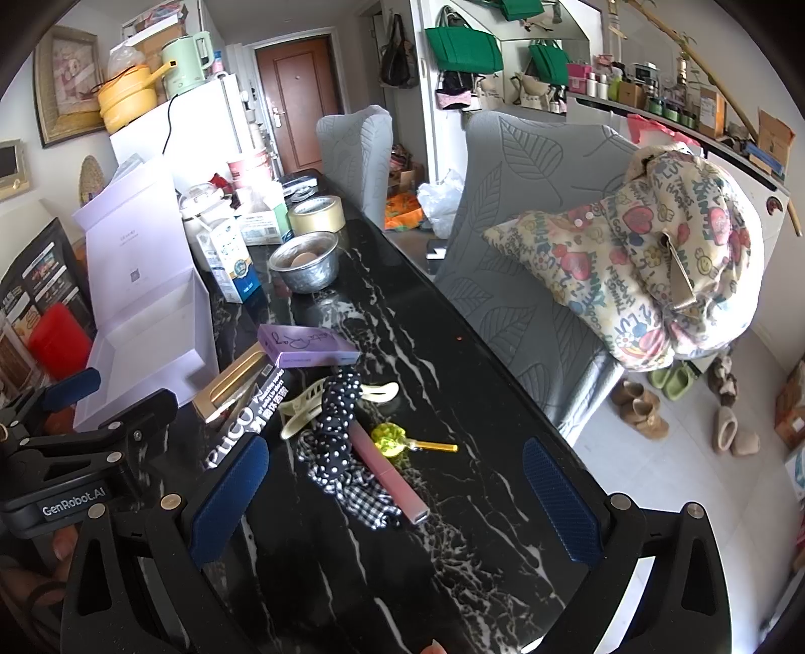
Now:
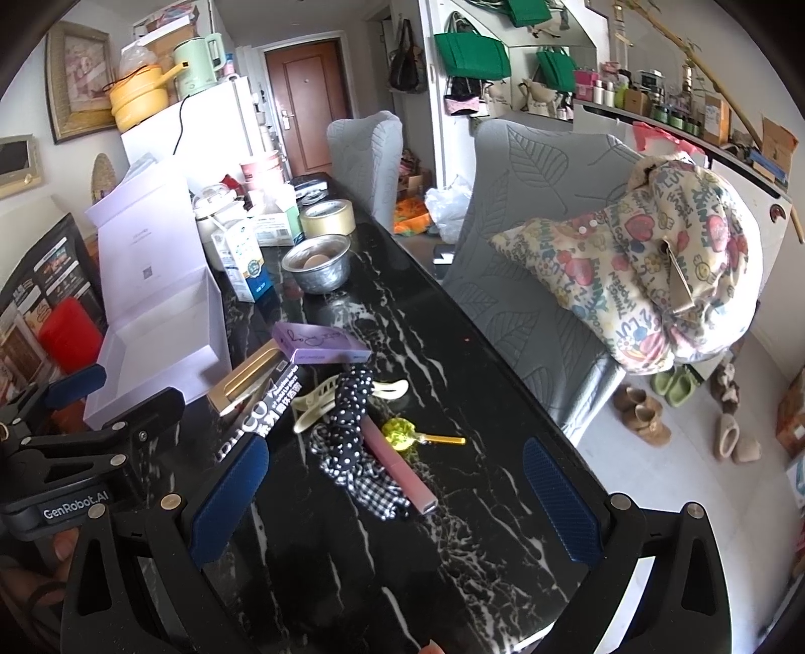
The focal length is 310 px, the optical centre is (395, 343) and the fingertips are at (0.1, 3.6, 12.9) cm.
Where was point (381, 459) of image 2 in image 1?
[371, 466]
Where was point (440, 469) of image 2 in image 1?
[433, 475]
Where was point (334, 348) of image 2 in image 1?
[321, 350]
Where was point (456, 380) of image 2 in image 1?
[448, 380]
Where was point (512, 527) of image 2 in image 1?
[508, 535]
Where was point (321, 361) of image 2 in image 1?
[307, 364]
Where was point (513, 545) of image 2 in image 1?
[509, 553]
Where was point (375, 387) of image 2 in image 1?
[364, 390]
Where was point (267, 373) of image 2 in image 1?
[253, 378]
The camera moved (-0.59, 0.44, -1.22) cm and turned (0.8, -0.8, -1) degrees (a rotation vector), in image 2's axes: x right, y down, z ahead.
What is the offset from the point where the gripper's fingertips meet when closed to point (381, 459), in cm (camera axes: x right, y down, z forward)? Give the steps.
Same point in image 1: (371, 466)
Lens distortion: too large to triangulate
Depth ≈ 22.4 cm
Right of the camera ≈ -1.1 cm
Down from the camera ≈ 8.7 cm
Offset = (right, down, depth) − fingertips = (-1.1, 8.7, 22.4) − (0.1, 3.6, 12.9) = (-1.2, 5.1, 9.5) cm
Between the fingers? no
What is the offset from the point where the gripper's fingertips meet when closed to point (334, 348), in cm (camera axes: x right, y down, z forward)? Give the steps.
Same point in image 1: (321, 350)
Lens distortion: small
Without the rotation = (321, 350) rotated by (-0.8, 0.8, 1) degrees = (325, 353)
Shift in x = 325 − 334 = -9 px, too small to triangulate
Depth ≈ 28.8 cm
Right of the camera = (x − centre x) × depth / focal length = (334 − 395) × 28.8 / 310 = -5.7 cm
Down from the camera = (y − centre y) × depth / focal length = (348 − 343) × 28.8 / 310 = 0.5 cm
Offset = (right, down, depth) − fingertips = (-5.7, 0.5, 28.8) − (0.1, 3.6, 12.9) = (-5.8, -3.1, 15.9) cm
Between the fingers? no
